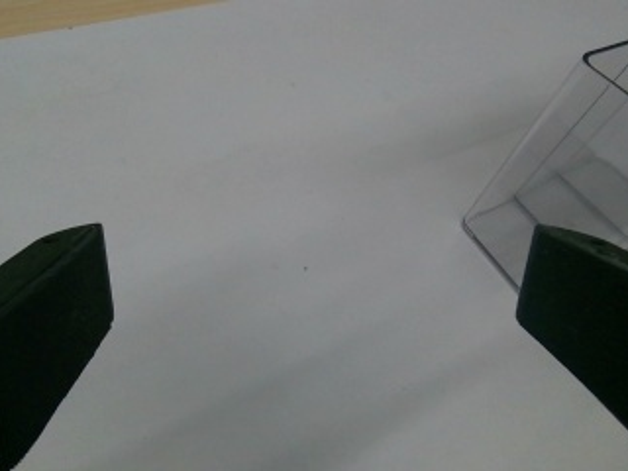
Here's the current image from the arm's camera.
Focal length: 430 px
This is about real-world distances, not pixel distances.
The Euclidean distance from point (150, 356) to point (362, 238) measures 12 cm.
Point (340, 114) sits 28 cm from the camera.
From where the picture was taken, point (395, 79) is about 30 cm away.
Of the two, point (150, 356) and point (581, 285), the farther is point (150, 356).
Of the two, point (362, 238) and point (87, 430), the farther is point (362, 238).
